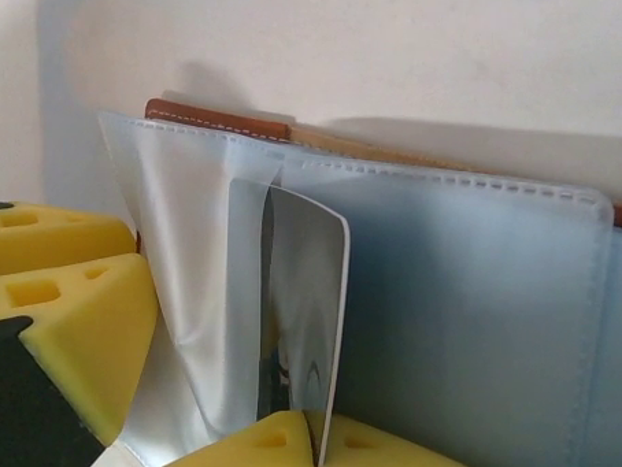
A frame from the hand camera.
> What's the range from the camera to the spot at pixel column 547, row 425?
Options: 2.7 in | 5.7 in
2.7 in
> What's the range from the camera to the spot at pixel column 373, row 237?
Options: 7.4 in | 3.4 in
3.4 in
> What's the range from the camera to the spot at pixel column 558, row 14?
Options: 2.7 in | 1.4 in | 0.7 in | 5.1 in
2.7 in
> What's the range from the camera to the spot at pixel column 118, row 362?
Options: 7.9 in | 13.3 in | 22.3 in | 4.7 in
4.7 in
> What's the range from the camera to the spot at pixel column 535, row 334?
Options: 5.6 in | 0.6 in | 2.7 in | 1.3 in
2.7 in
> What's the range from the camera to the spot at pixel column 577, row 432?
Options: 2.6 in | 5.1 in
2.6 in
